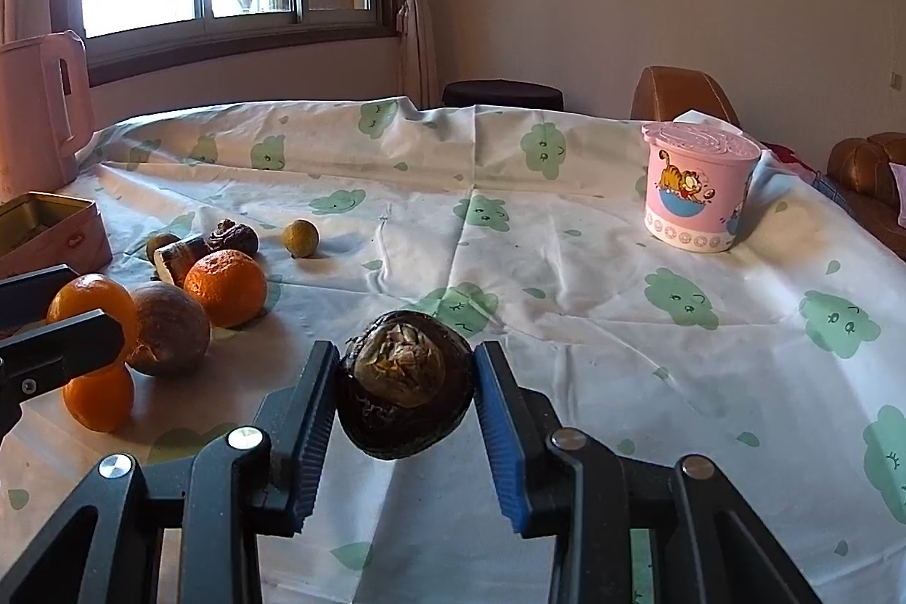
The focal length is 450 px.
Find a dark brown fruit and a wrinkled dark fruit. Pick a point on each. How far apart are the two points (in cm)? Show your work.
Dark brown fruit: at (173, 325), depth: about 17.6 cm
Wrinkled dark fruit: at (403, 388), depth: about 10.3 cm
Gap in the image plane: about 10.1 cm
Depth gap = 17.6 - 10.3 = 7.3 cm
Distance = sqrt(gap in the image plane^2 + depth gap^2) = sqrt(10.1^2 + 7.3^2) = 12.5 cm
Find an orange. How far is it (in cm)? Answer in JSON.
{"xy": [225, 282], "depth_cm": 21.8}
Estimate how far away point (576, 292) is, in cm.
25.2
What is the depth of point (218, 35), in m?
1.45
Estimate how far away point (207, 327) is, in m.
0.19
